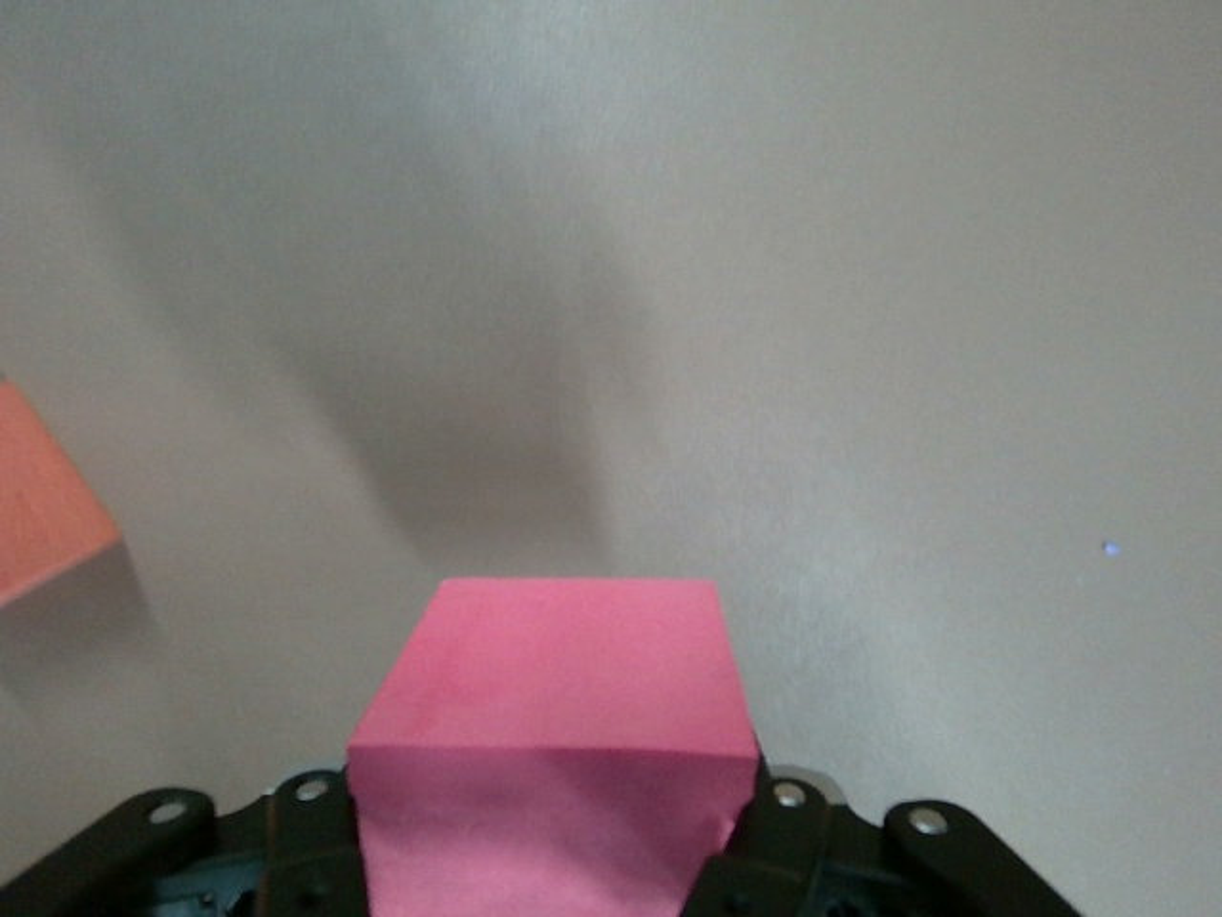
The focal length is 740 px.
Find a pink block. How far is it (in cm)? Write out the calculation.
Pixel: (554, 755)
Opposite edges: (350, 747), (757, 747)
Span in pixels = 757 - 350 = 407 px
Actual span: about 6.1 cm
Depth = focal length * actual span / span in pixels = 740 * 6.1 / 407 = 11.1 cm
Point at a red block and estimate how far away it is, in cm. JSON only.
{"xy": [52, 520], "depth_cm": 22.5}
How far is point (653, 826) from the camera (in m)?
0.11
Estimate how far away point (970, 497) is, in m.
0.25
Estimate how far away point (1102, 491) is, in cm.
24.6
